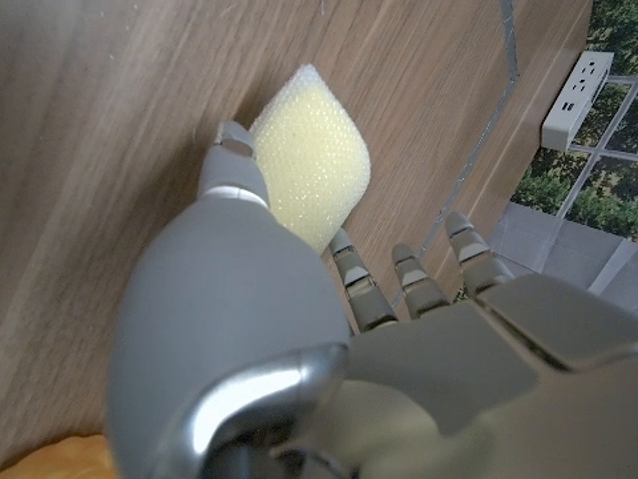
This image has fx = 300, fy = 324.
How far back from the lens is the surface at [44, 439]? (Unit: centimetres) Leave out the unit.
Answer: 16.2
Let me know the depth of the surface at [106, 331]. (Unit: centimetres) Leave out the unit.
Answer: 16.1
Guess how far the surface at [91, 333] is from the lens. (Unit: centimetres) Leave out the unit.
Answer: 15.6
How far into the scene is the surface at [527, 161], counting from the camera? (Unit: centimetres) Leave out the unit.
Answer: 56.1
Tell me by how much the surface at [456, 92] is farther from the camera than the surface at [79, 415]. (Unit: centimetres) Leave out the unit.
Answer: 12.9
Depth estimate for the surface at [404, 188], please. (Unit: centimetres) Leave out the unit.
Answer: 30.5
